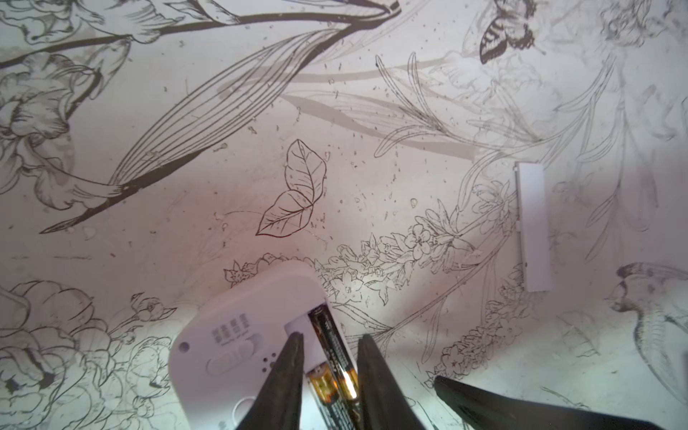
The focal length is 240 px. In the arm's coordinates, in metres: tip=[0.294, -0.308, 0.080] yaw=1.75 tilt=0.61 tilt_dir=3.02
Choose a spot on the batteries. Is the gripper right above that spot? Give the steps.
Batteries: at (330, 348)
Spot straight below the gripper: (322, 326)
Gap right in the picture ≈ 0.003 m
Gap up in the picture ≈ -0.010 m
Picture right, in the arm's axes = (cos(yaw), sin(yaw)) = (cos(1.75), sin(1.75)) = (-0.178, 0.984)
Picture up, in the arm's axes = (-sin(yaw), cos(yaw)) = (-0.984, -0.178)
Move = gap right × picture right + gap up × picture up = 0.003 × (-0.178, 0.984) + (-0.010) × (-0.984, -0.178) = (0.009, 0.005) m
Target = tip + move = (0.294, -0.308) + (0.009, 0.005) = (0.303, -0.303) m
Length of the move = √(0.009² + 0.005²) = 0.010 m
Lined up (within 0.02 m)? 0.010 < 0.02, so yes
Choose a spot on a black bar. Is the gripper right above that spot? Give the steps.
Black bar: at (522, 407)
Spot straight below the gripper: (322, 326)
Gap right in the picture ≈ 0.084 m
Gap up in the picture ≈ -0.028 m
Picture right, in the arm's axes = (cos(yaw), sin(yaw)) = (cos(1.75), sin(1.75)) = (-0.178, 0.984)
Picture up, in the arm's axes = (-sin(yaw), cos(yaw)) = (-0.984, -0.178)
Move = gap right × picture right + gap up × picture up = 0.084 × (-0.178, 0.984) + (-0.028) × (-0.984, -0.178) = (0.013, 0.088) m
Target = tip + move = (0.294, -0.308) + (0.013, 0.088) = (0.307, -0.220) m
Length of the move = √(0.013² + 0.088²) = 0.089 m
Lined up (within 0.02 m)? 0.089 ≥ 0.02, so no
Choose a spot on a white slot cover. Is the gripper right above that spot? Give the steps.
White slot cover: at (533, 226)
Spot straight below the gripper: (322, 326)
Gap right in the picture ≈ 0.177 m
Gap up in the picture ≈ 0.049 m
Picture right, in the arm's axes = (cos(yaw), sin(yaw)) = (cos(1.75), sin(1.75)) = (-0.178, 0.984)
Picture up, in the arm's axes = (-sin(yaw), cos(yaw)) = (-0.984, -0.178)
Move = gap right × picture right + gap up × picture up = 0.177 × (-0.178, 0.984) + 0.049 × (-0.984, -0.178) = (-0.080, 0.165) m
Target = tip + move = (0.294, -0.308) + (-0.080, 0.165) = (0.214, -0.143) m
Length of the move = √((-0.080)² + 0.165²) = 0.183 m
Lined up (within 0.02 m)? 0.183 ≥ 0.02, so no
